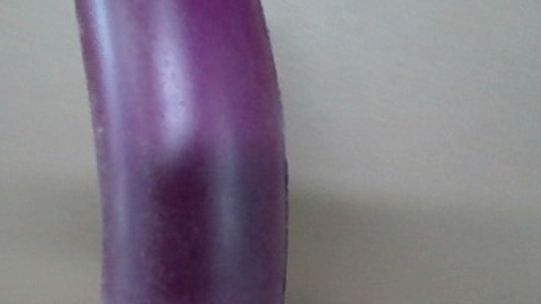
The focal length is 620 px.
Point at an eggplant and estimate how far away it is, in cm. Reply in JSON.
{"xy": [174, 32], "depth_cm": 10.6}
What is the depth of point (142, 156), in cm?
11.0
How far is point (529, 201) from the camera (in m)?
0.252
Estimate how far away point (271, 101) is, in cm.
11.7
